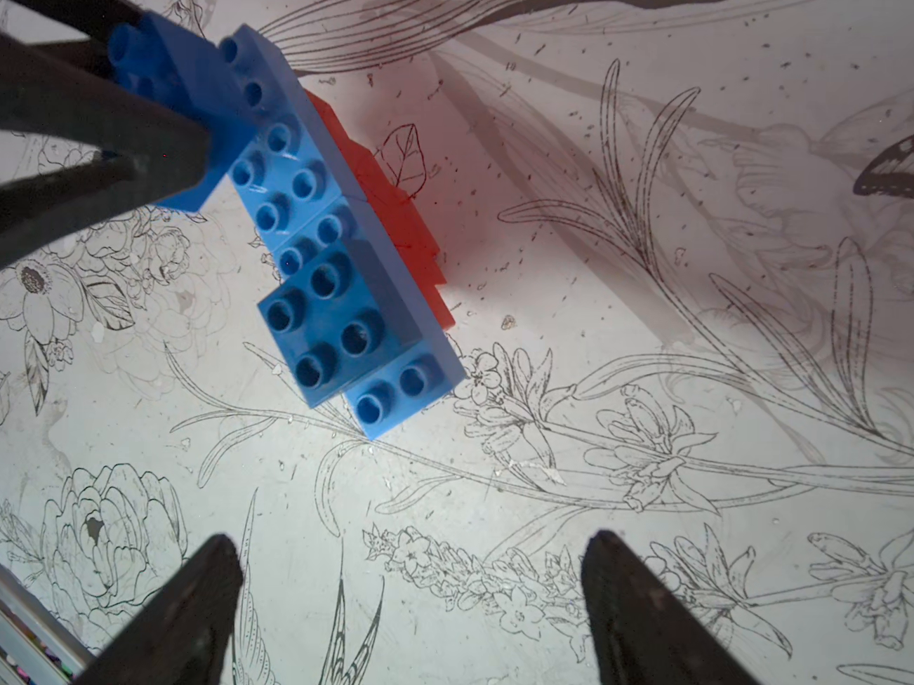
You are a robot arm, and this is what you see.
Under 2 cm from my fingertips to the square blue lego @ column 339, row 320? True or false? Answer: False
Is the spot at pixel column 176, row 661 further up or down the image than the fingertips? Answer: Down
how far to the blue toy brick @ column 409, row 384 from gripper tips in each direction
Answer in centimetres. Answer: 0 left, then 1 up, then 4 forward
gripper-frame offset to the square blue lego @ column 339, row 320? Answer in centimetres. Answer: 2 left, then 3 up, then 4 forward
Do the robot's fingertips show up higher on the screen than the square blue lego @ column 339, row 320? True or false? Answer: False
